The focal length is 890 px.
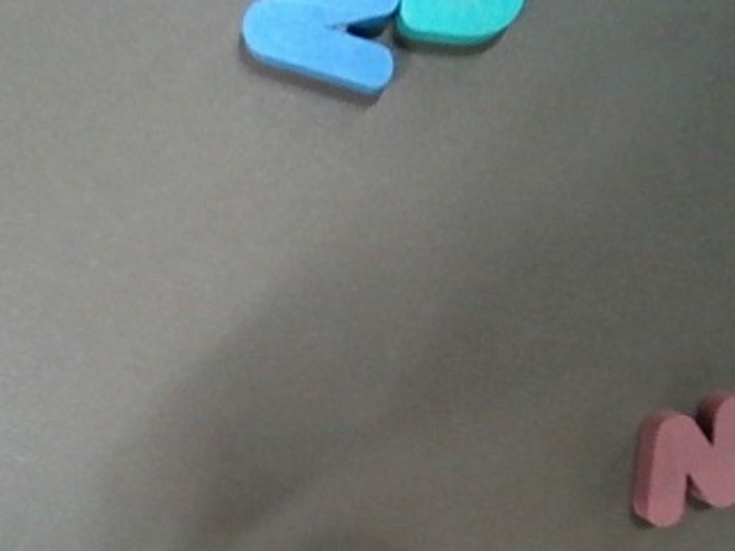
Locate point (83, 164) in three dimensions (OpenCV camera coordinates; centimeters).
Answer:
(-6.0, -2.4, 18.8)

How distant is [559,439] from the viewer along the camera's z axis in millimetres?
204

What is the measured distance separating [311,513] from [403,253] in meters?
0.062

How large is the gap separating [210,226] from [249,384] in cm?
3.6

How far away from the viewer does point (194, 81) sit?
0.627 ft

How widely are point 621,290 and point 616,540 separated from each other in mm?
58

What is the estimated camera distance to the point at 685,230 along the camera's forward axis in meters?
0.206

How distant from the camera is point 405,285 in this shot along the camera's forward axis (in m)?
0.198

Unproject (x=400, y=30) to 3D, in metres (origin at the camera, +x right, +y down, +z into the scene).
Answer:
(0.006, -0.050, 0.193)

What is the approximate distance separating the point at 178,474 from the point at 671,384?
11.3cm

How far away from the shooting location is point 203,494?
0.635ft

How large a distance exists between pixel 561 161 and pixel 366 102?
0.044 metres

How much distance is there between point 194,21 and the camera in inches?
7.51

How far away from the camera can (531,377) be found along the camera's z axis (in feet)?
0.664

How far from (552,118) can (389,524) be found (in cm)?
9.6

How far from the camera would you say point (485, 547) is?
20.2 centimetres

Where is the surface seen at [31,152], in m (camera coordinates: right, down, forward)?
(-0.071, -0.026, 0.187)

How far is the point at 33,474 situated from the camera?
188 millimetres
